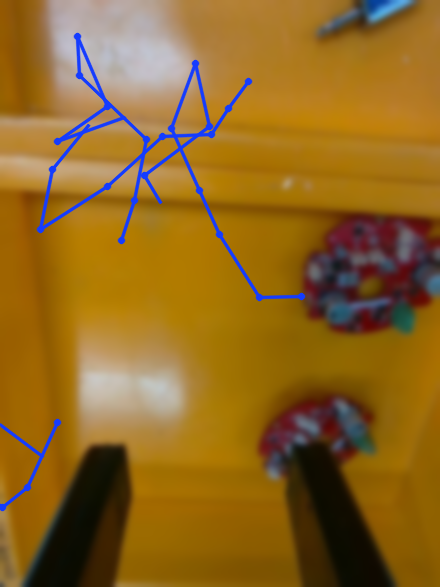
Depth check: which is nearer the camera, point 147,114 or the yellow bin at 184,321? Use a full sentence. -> Between point 147,114 and the yellow bin at 184,321, the one more in the foreground is point 147,114.
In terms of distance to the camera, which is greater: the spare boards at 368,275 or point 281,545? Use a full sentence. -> Comparing point 281,545 and the spare boards at 368,275, the more distant object is point 281,545.
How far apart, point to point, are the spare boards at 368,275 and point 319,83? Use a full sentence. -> From the spare boards at 368,275 to point 319,83 it is 0.120 m.
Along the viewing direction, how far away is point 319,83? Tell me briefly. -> The range from the camera to point 319,83 is 0.201 m.
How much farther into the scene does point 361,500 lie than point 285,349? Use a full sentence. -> Along the optical axis, point 361,500 lies beyond point 285,349 by 0.058 m.
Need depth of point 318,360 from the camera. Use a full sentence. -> From where the picture was taken, point 318,360 is about 0.266 m away.
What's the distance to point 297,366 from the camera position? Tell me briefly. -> The range from the camera to point 297,366 is 0.267 m.
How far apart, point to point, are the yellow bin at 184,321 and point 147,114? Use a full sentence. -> The distance separating the yellow bin at 184,321 and point 147,114 is roughly 0.133 m.
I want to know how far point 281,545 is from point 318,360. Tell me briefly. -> distance from point 281,545 to point 318,360 is roughly 0.160 m
